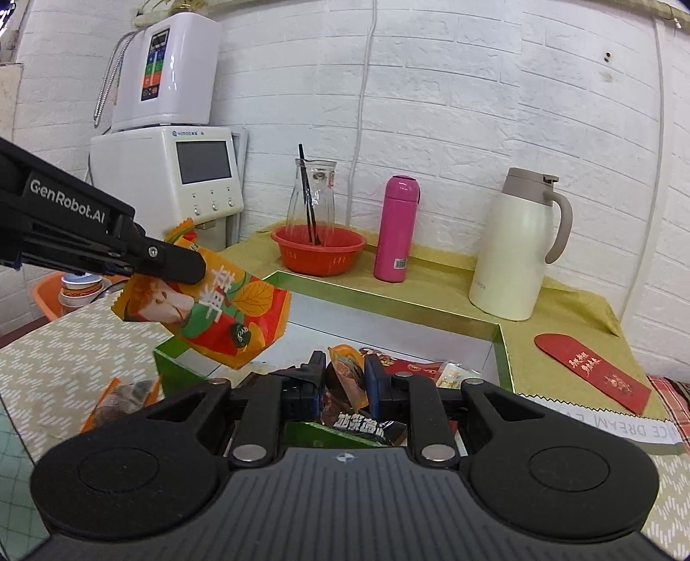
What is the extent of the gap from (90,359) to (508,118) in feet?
2.547

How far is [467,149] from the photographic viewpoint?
0.571m

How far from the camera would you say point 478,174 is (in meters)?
0.579

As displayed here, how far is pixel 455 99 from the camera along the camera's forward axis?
546mm

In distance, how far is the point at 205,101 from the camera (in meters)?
0.635

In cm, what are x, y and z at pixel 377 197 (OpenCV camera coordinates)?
(6.6, -17.7, 67.2)

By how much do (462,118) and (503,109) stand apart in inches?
3.47

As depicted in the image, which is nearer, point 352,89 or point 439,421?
point 439,421

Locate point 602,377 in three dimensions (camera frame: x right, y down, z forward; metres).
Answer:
(0.379, 0.143, 0.349)

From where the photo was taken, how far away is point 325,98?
2.098ft

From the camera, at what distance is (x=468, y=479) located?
48 mm

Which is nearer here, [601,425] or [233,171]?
[601,425]

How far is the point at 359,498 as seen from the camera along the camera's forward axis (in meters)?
0.045

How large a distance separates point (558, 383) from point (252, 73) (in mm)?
911

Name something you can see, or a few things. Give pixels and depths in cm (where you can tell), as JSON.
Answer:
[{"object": "patterned table", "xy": [65, 367]}, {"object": "cream jug", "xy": [513, 255], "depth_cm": 49.0}, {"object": "orange snack bag", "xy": [224, 315]}, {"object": "green box", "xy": [502, 345], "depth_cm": 29.5}, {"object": "small dark snack packet", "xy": [345, 389], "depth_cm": 13.1}]

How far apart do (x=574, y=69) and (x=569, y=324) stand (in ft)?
1.720

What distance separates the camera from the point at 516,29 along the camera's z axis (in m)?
0.438
